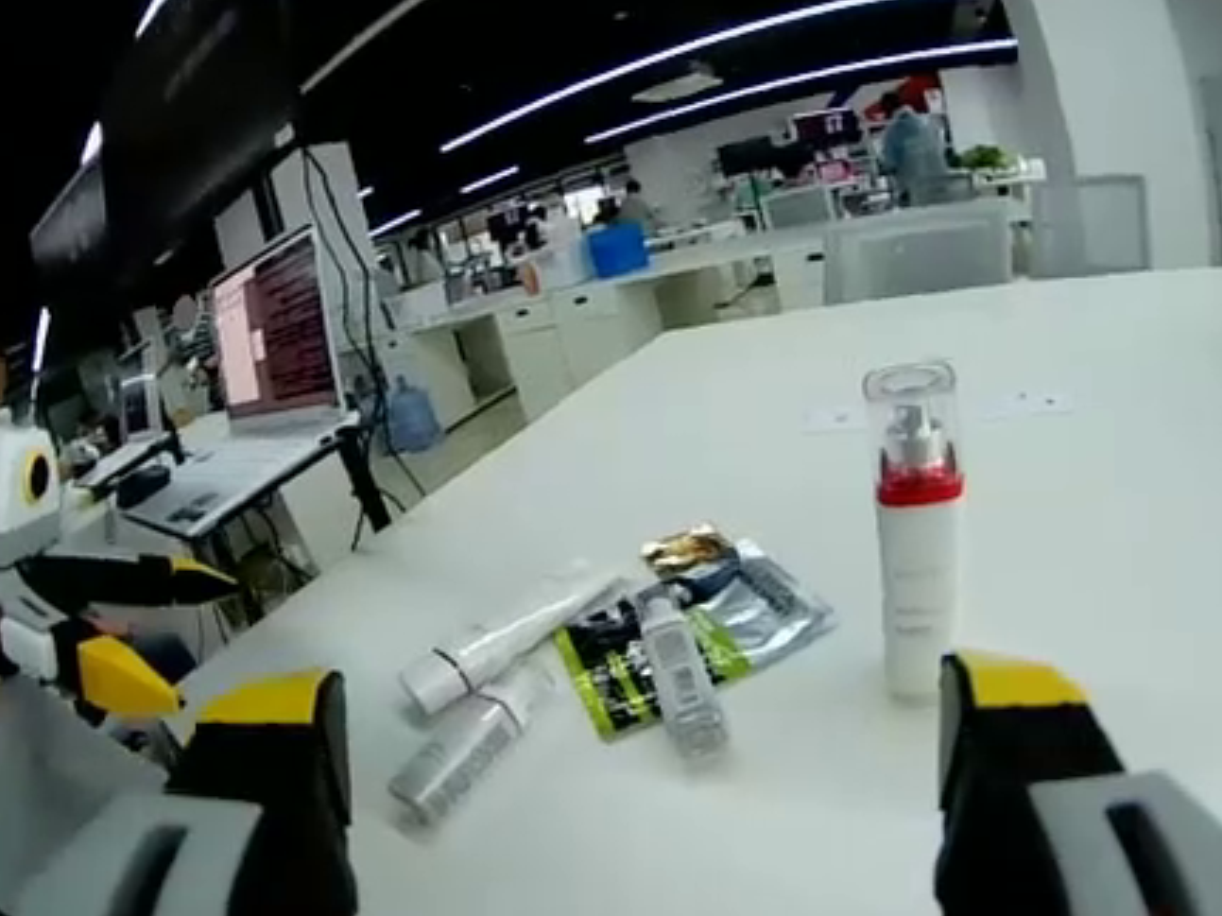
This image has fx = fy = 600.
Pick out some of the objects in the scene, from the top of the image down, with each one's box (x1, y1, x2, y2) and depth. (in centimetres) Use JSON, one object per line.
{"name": "grey office chair", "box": [904, 170, 975, 207], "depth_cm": 326.1}
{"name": "grey office chair", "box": [1029, 173, 1151, 278], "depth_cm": 138.8}
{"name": "grey office chair", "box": [763, 184, 834, 230], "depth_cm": 328.2}
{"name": "grey office chair", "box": [825, 204, 1012, 303], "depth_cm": 109.9}
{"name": "blue box", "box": [587, 221, 649, 278], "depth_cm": 304.6}
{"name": "white red pump bottle", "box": [865, 360, 964, 700], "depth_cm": 21.9}
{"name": "laptop", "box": [116, 372, 164, 445], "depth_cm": 116.6}
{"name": "blue water jug", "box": [388, 374, 442, 454], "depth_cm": 354.3}
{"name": "white tube", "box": [400, 562, 615, 715], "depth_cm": 33.7}
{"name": "small clear bottle", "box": [641, 590, 729, 763], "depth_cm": 25.8}

